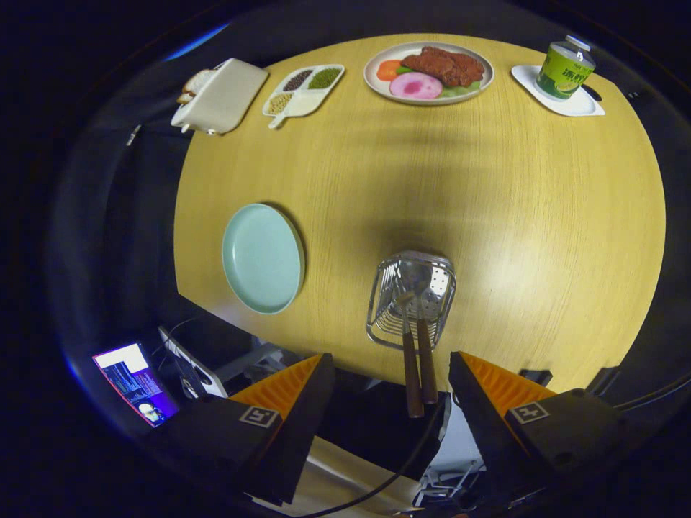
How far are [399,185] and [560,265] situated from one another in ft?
0.806

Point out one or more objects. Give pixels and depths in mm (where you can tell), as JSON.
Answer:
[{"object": "spoon", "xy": [427, 345]}, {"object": "silver wire cutlery holder", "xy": [411, 297]}, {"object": "white toaster", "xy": [219, 96]}, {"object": "round pale-green plate", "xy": [263, 259], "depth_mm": 412}, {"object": "round light-wood tabletop", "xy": [538, 215], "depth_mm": 214}, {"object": "green can", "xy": [563, 69]}]

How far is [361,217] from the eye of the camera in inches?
12.64

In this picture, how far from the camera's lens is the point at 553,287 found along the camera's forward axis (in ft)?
0.683

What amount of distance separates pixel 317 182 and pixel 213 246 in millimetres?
315

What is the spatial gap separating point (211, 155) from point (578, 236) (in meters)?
0.780

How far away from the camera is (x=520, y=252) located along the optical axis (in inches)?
8.98

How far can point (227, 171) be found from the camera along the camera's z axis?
455 millimetres

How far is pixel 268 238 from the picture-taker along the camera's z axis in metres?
0.397

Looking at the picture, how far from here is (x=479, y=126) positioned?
0.235 metres

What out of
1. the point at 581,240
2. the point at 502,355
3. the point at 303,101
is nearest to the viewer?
the point at 581,240

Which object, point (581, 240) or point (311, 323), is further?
point (311, 323)

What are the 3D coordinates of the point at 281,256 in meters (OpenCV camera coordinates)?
(-0.108, -0.005, 0.388)

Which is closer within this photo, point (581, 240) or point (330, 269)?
point (581, 240)

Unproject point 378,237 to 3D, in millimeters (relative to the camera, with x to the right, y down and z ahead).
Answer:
(43, -33, 312)

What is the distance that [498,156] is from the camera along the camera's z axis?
0.754 ft

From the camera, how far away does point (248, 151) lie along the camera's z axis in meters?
0.422

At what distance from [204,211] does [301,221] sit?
12.60 inches
